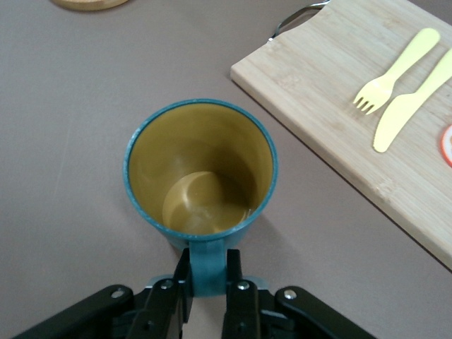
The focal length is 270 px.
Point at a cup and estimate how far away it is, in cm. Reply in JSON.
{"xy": [200, 169], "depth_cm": 21.6}
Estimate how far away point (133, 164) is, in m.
0.145
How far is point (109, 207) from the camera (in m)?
0.234
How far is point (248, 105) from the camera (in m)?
0.281
